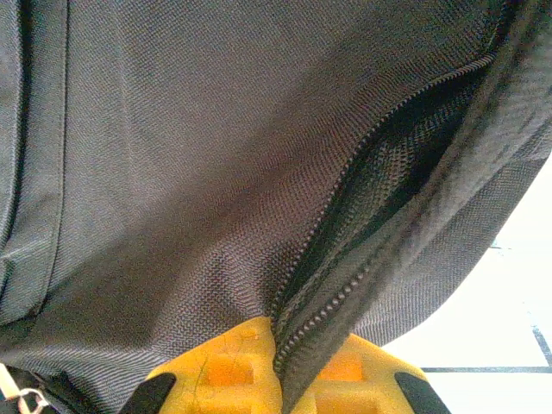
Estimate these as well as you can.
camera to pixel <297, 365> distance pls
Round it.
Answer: 0.07 m
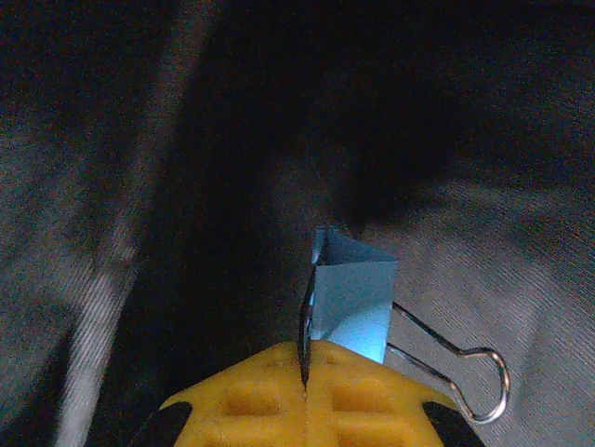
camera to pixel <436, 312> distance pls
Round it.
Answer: 0.17 m
